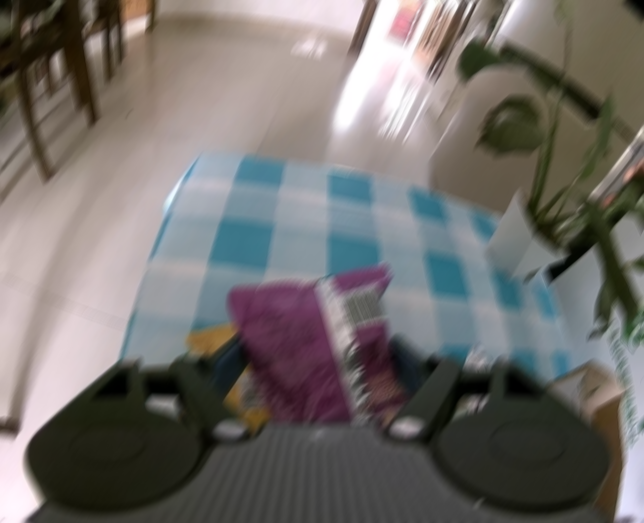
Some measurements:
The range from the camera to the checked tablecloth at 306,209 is 321 millimetres.
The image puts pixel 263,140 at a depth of 883 millimetres.
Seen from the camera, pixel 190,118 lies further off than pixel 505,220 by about 535 millimetres.
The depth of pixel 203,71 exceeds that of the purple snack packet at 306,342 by 997 millimetres.
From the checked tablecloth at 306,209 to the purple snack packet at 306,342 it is 214 millimetres.
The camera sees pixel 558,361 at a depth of 307 millimetres.
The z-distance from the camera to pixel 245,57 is 1330 millimetres.
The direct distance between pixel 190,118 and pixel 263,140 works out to 291 millimetres.
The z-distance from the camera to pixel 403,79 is 1757 millimetres.
